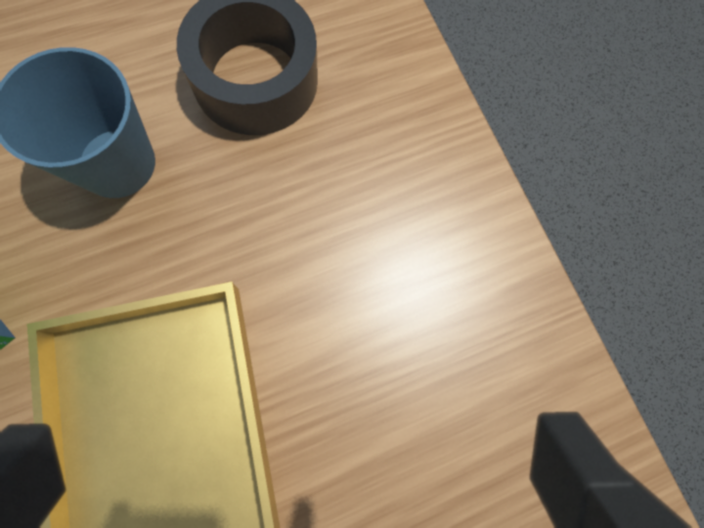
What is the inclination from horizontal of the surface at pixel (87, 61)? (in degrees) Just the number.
81
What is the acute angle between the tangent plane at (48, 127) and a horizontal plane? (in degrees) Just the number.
81
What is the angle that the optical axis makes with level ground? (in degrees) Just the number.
76
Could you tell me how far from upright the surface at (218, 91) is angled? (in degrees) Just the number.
90
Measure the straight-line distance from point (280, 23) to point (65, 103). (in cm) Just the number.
18.0
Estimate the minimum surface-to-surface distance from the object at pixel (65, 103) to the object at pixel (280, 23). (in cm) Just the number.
4.5
